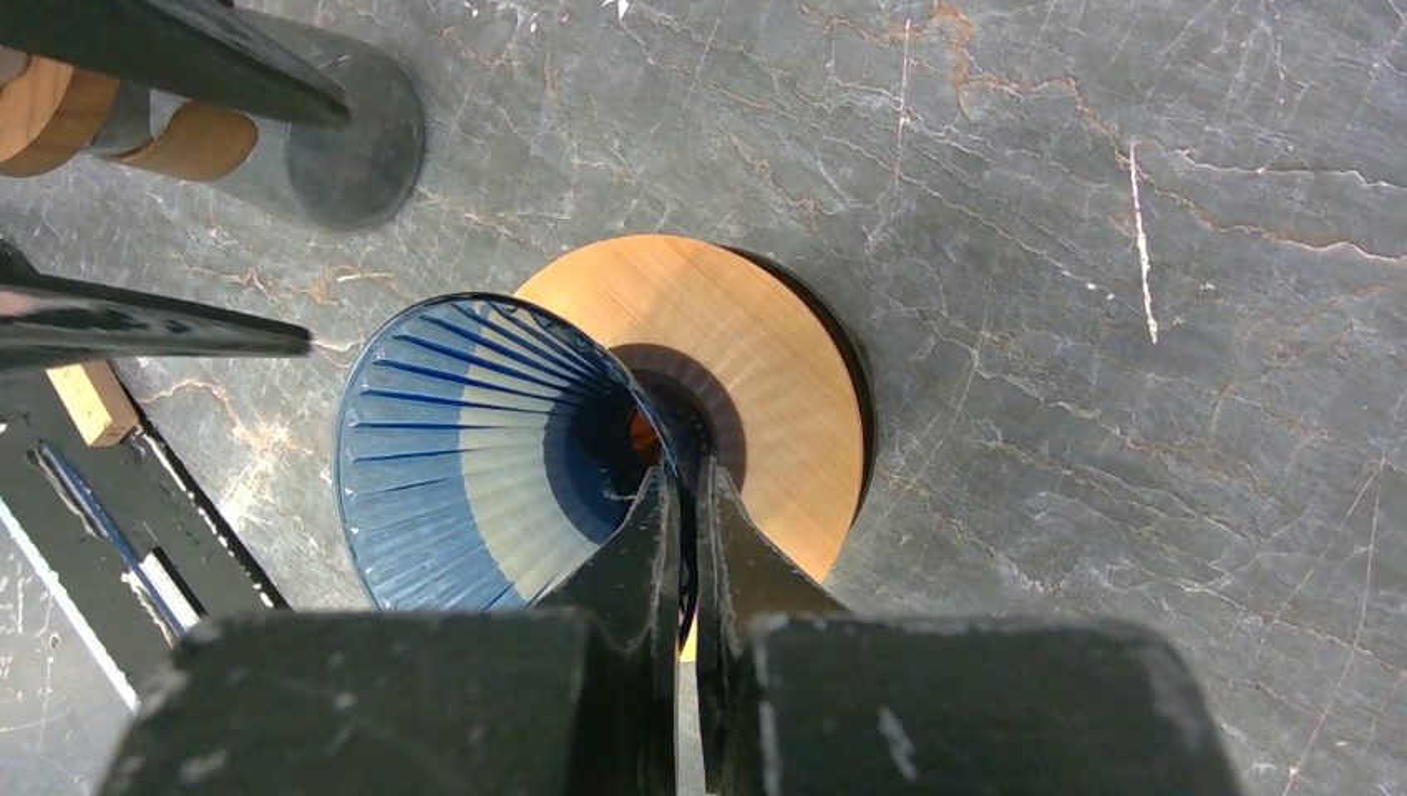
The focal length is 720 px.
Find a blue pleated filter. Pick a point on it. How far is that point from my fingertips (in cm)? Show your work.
Where the fingertips would meet: at (692, 481), depth ≈ 15.0 cm
Blue pleated filter: at (490, 468), depth ≈ 18.5 cm
Forward = object depth − fingertip depth = 18.5 − 15.0 = 3.5 cm
Right of the fingertips ≈ -5.2 cm
Down from the fingertips ≈ 0.1 cm
Total distance = √(forward² + right² + down²) = √(3.5² + (-5.2)² + 0.1²) = 6.3 cm
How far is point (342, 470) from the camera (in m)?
0.163
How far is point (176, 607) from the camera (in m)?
0.396
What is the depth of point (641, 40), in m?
0.294
